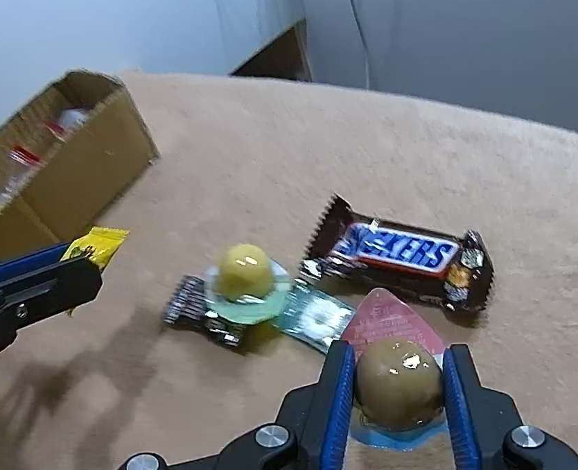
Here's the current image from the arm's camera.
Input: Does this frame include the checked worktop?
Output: no
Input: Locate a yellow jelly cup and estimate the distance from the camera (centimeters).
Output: <245, 271>, 19.2 centimeters
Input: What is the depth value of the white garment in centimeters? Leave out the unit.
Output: no white garment in view
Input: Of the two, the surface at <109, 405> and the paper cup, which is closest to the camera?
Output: paper cup not found
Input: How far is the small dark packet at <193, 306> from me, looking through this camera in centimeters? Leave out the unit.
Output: 20.4
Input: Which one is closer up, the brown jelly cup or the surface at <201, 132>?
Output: brown jelly cup
